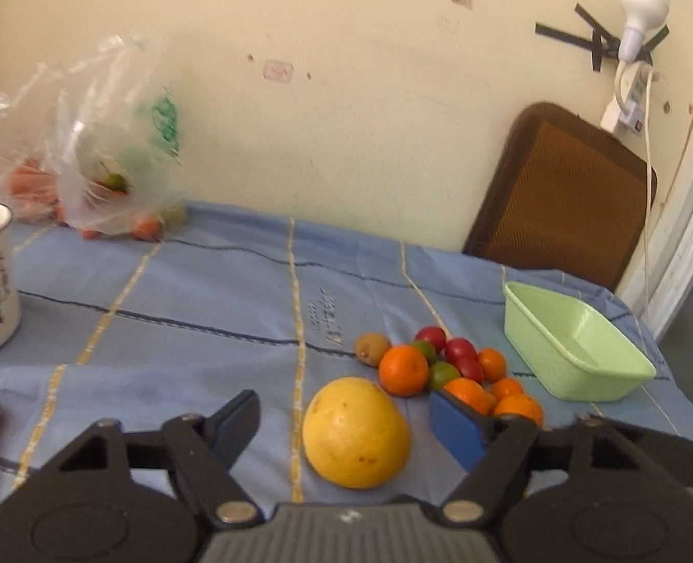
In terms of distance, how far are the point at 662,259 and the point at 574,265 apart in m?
0.239

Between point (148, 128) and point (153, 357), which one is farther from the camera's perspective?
point (148, 128)

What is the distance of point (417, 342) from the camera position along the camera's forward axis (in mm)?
306

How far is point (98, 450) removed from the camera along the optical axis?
0.240 feet

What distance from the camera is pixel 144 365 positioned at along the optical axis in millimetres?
223

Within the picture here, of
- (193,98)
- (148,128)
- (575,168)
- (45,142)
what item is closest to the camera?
(45,142)

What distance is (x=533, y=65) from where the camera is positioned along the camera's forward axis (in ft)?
1.439

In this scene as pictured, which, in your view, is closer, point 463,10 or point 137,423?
point 137,423

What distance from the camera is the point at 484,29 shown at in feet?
1.349

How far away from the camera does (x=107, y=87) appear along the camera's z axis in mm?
336

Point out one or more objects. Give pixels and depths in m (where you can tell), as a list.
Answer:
- blue tablecloth (186,325): 0.278 m
- big yellow citrus (356,433): 0.172 m
- green basket (572,351)

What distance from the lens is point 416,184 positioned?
514 mm

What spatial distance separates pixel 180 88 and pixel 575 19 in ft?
1.882

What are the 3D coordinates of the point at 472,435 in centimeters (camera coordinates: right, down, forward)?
(3.8, 4.6, 10.5)

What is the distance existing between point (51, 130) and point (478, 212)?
556 millimetres

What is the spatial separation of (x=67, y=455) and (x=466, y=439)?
0.368 ft

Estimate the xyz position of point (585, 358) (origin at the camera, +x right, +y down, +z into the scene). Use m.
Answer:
(0.307, 0.094, 0.417)

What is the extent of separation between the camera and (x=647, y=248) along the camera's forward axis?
2.009 feet
